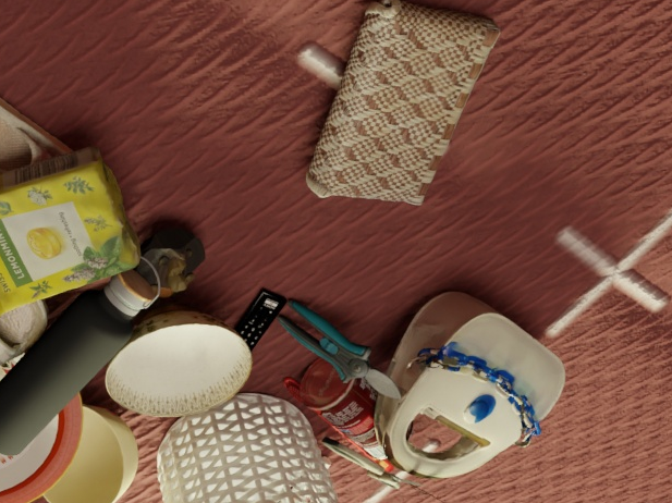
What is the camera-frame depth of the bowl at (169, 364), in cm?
99.0
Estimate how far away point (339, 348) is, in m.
1.010
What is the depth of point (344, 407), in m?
1.054
